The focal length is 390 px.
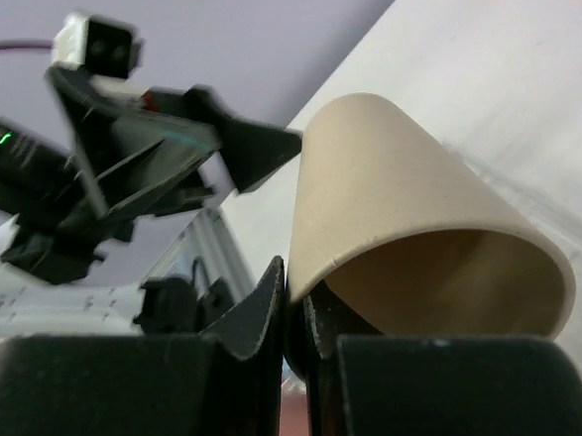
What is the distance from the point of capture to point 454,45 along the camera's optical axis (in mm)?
554

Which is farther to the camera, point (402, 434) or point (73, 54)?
point (73, 54)

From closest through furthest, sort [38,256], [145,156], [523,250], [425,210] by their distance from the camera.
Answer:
1. [425,210]
2. [523,250]
3. [145,156]
4. [38,256]

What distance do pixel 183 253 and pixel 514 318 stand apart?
766 mm

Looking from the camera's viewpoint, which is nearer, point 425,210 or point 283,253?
point 425,210

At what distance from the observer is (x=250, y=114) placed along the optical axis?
0.758m

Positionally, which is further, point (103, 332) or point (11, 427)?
point (103, 332)

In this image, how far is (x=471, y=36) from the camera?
1.769ft

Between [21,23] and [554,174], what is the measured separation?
28.14 inches

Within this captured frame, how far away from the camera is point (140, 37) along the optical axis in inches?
24.31

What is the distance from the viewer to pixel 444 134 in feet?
1.629

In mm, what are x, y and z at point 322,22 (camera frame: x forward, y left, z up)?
(711, -59, 364)

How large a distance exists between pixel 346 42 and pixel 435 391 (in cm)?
80.7

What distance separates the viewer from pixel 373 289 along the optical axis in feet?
0.516

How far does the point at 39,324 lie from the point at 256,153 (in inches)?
13.91

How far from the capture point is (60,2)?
557mm

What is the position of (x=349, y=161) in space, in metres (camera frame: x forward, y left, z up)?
(0.122, -0.018, 0.018)

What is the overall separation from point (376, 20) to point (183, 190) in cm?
64.6

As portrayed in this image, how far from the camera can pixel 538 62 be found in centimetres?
44.7

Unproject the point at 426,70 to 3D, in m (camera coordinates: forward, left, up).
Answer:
(0.571, -0.204, 0.220)

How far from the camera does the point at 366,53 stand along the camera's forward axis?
0.697 metres

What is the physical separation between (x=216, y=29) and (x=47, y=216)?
47.5 centimetres

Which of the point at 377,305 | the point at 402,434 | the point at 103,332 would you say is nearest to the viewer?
the point at 402,434
